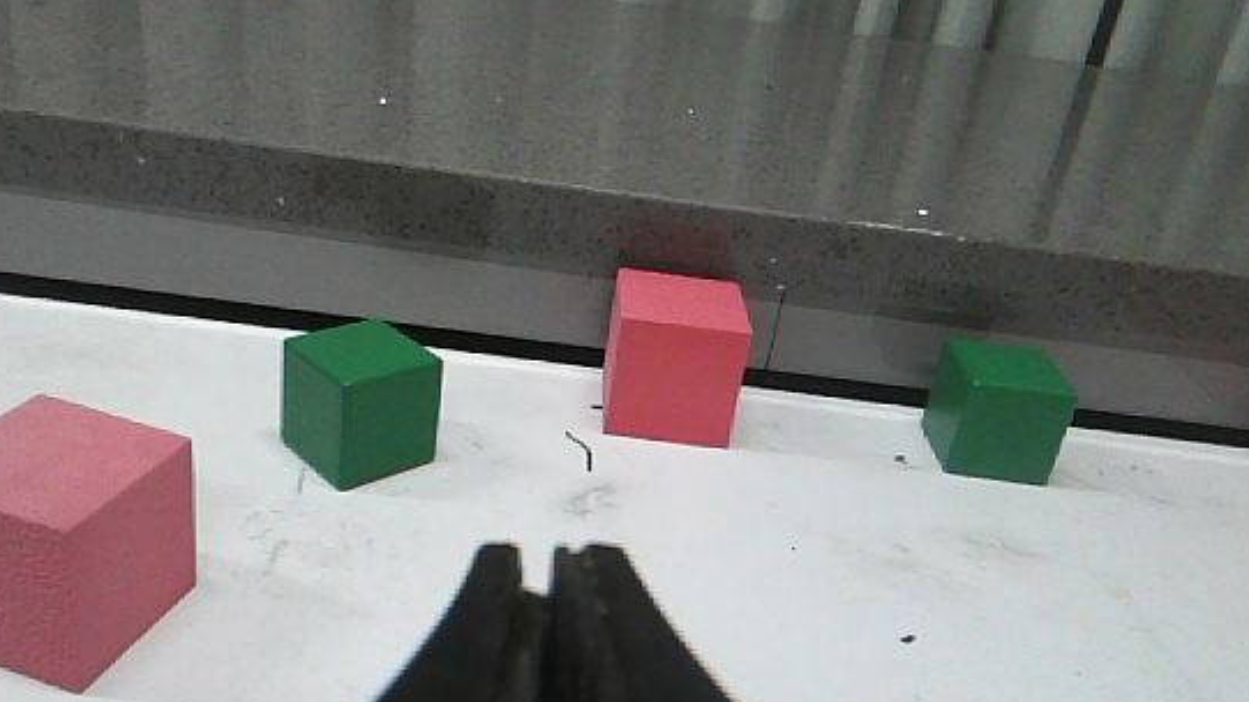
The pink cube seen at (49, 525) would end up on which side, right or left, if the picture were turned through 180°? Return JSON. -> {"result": "right"}
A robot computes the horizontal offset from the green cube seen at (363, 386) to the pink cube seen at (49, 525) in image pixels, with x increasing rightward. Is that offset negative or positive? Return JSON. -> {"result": "negative"}
